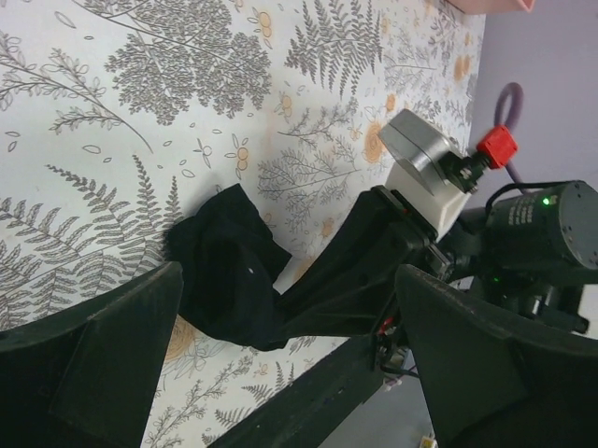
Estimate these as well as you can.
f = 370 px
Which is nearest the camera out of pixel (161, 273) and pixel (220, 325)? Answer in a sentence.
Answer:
In this photo, of pixel (161, 273) and pixel (220, 325), the one closer to the camera is pixel (161, 273).
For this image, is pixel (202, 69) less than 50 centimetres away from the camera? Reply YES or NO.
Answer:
YES.
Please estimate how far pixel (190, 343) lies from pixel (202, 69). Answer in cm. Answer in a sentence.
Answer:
The distance of pixel (190, 343) from pixel (202, 69) is about 18.6 centimetres.
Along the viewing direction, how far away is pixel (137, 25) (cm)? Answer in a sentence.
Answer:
Pixel (137, 25) sits 19.3 centimetres from the camera.
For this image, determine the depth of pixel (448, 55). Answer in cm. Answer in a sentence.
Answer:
Judging by eye, pixel (448, 55) is 52.9 centimetres from the camera.
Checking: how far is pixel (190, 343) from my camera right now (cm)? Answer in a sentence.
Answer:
The camera is separated from pixel (190, 343) by 26.1 centimetres.
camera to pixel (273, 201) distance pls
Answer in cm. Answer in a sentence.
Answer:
The range from the camera to pixel (273, 201) is 30.0 centimetres.
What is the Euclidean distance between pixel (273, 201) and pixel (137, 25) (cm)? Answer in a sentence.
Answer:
The Euclidean distance from pixel (273, 201) to pixel (137, 25) measures 15.3 centimetres.
